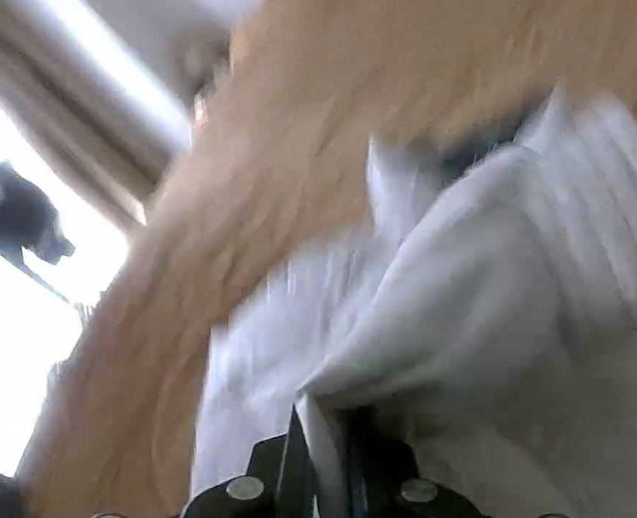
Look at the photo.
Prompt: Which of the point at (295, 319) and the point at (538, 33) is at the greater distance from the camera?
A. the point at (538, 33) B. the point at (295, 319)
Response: A

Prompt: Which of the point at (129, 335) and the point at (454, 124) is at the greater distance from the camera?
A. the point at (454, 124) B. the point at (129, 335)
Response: B

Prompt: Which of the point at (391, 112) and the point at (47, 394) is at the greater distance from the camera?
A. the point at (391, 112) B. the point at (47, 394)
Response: B

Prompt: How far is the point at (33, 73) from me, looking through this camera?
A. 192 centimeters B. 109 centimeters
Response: B

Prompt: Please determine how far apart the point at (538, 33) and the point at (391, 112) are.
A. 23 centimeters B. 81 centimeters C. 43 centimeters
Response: A

